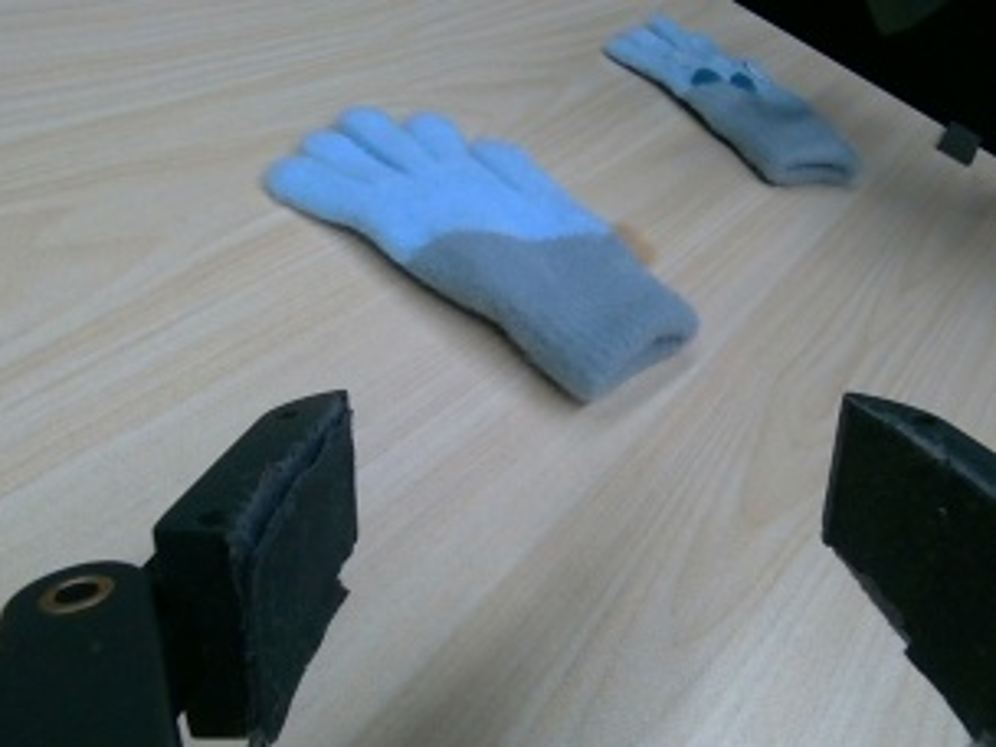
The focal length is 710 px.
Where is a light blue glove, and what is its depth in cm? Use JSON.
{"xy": [447, 198], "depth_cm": 22.1}
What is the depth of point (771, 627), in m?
0.169
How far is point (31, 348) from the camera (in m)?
0.160
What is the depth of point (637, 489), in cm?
18.4
